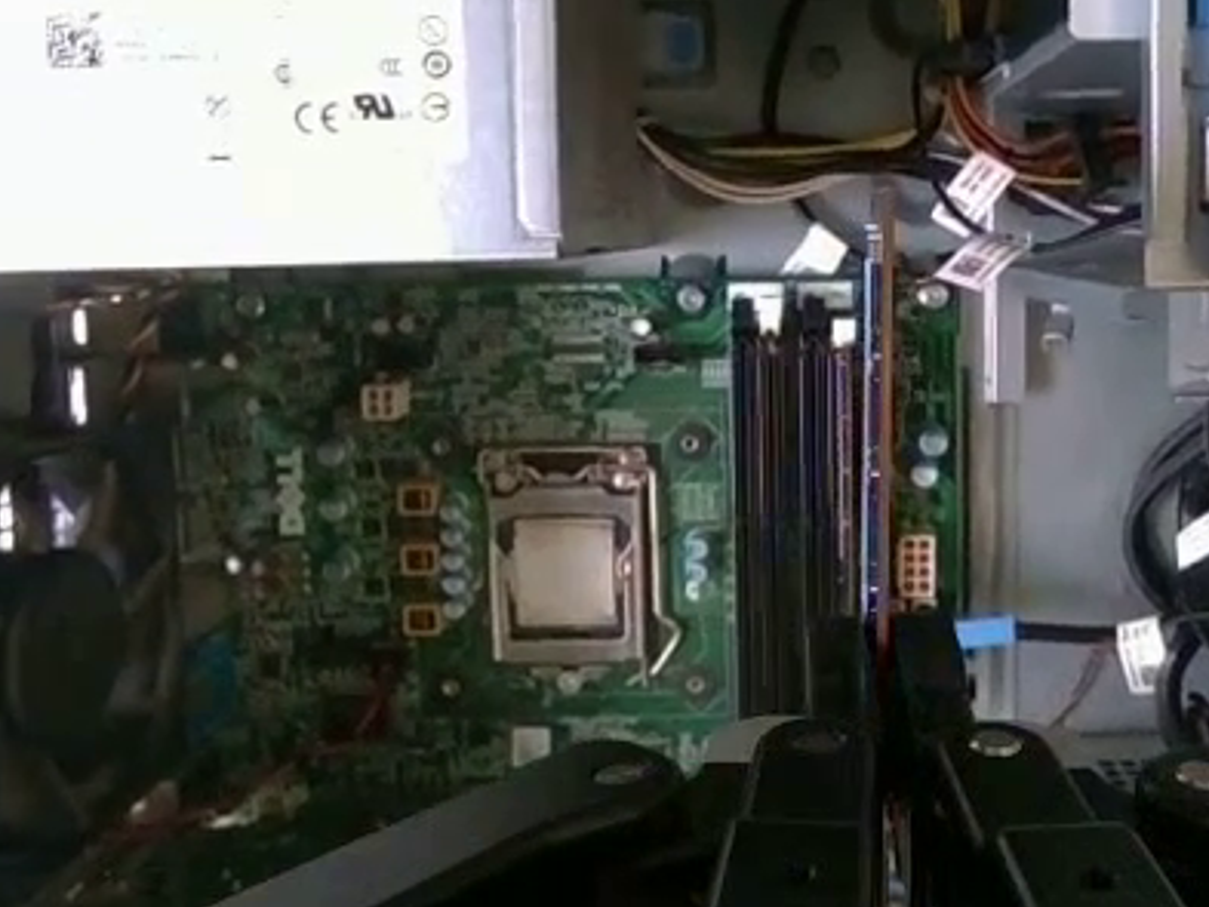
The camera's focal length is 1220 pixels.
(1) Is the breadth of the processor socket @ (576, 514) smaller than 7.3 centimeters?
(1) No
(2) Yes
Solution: 2
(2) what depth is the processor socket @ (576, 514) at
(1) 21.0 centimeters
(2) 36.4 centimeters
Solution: 2
